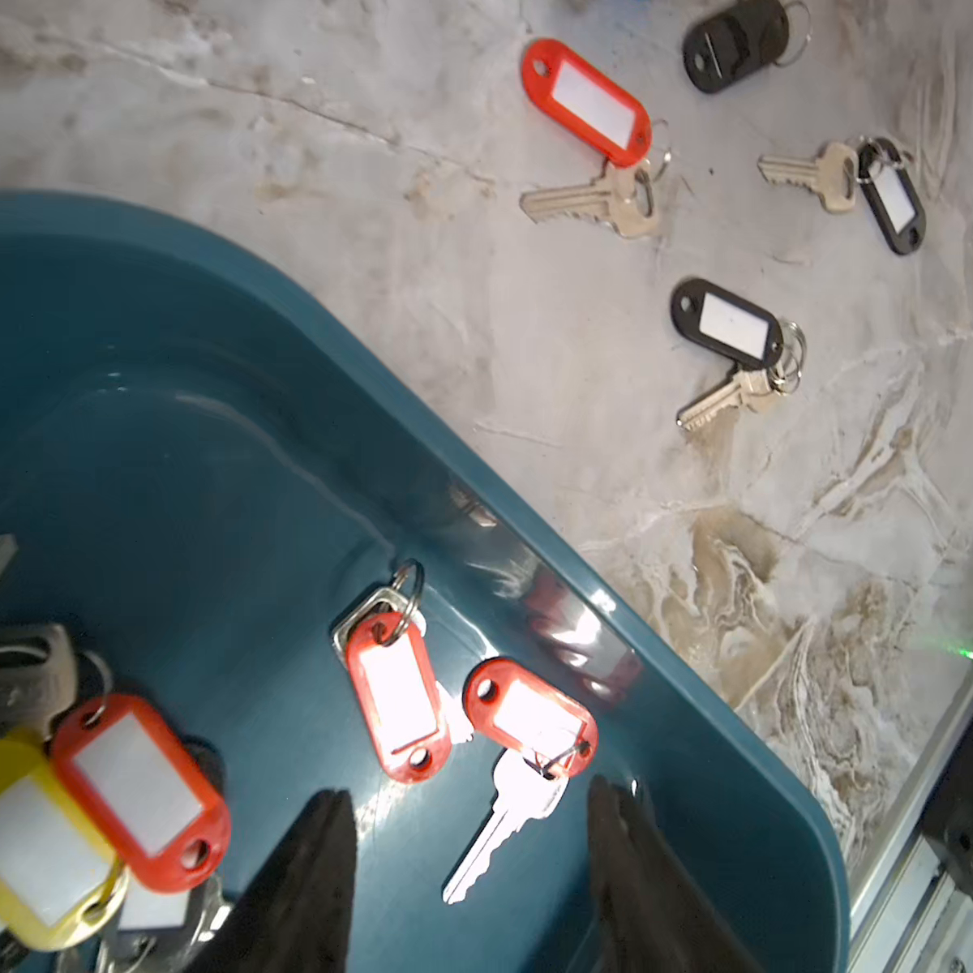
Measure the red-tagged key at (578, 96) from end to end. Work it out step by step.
True span: about 4.9 cm
Edges: (524, 55), (649, 150)
Span in pixels = sqrt((649 - 524)^2 + (150 - 55)^2) = 157 px
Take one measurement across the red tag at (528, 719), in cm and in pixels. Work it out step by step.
True span: about 2.2 cm
Edges: (510, 748), (551, 686)
Span in pixels = sqrt((551 - 510)^2 + (748 - 686)^2) = 74 px
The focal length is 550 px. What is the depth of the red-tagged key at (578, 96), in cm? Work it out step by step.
Depth = focal length * true span / span in pixels = 550 * 4.9 / 157 = 17.2 cm
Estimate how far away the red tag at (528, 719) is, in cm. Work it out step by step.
Depth = focal length * true span / span in pixels = 550 * 2.2 / 74 = 16.4 cm
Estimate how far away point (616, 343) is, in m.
0.187
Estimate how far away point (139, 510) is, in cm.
13.2
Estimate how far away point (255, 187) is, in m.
0.144
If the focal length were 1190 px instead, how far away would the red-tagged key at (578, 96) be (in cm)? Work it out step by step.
Depth = focal length * true span / span in pixels = 1190 * 4.9 / 157 = 37.1 cm
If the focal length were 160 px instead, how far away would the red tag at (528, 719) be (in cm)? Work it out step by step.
Depth = focal length * true span / span in pixels = 160 * 2.2 / 74 = 4.8 cm
